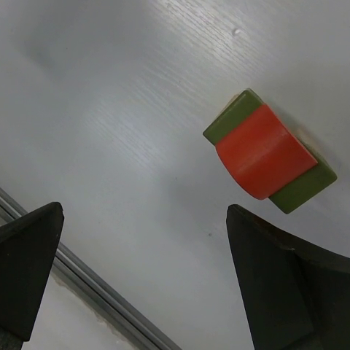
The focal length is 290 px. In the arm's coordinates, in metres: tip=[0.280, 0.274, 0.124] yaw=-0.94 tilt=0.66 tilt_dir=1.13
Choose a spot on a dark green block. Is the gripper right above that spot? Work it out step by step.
Dark green block: at (305, 186)
Going straight down, the gripper lands at: (192, 160)
Offset right in the picture ≈ 0.075 m
Offset up in the picture ≈ 0.017 m (as if seen from straight overhead; perspective puts the point's pixel below the landing spot)
Picture right, in the arm's axes = (cos(yaw), sin(yaw)) = (cos(-0.94), sin(-0.94)) = (0.590, -0.808)
Picture up, in the arm's axes = (-sin(yaw), cos(yaw)) = (0.808, 0.590)
Move = offset right × picture right + offset up × picture up = 0.075 × (0.590, -0.808) + 0.017 × (0.808, 0.590) = (0.058, -0.051) m
New position = tip + move = (0.280, 0.274) + (0.058, -0.051) = (0.338, 0.223) m
Length of the move = √(0.058² + (-0.051)²) = 0.077 m
Lined up (within 0.02 m)? 0.077 ≥ 0.02, so no
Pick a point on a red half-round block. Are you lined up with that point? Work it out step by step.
Red half-round block: at (257, 148)
Going straight down, the gripper lands at: (192, 160)
Offset right in the picture ≈ 0.052 m
Offset up in the picture ≈ 0.036 m
Picture right, in the arm's axes = (cos(yaw), sin(yaw)) = (cos(-0.94), sin(-0.94)) = (0.590, -0.808)
Picture up, in the arm's axes = (-sin(yaw), cos(yaw)) = (0.808, 0.590)
Move = offset right × picture right + offset up × picture up = 0.052 × (0.590, -0.808) + 0.036 × (0.808, 0.590) = (0.060, -0.021) m
New position = tip + move = (0.280, 0.274) + (0.060, -0.021) = (0.340, 0.253) m
Length of the move = √(0.060² + (-0.021)²) = 0.064 m
Lined up (within 0.02 m)? 0.064 ≥ 0.02, so no
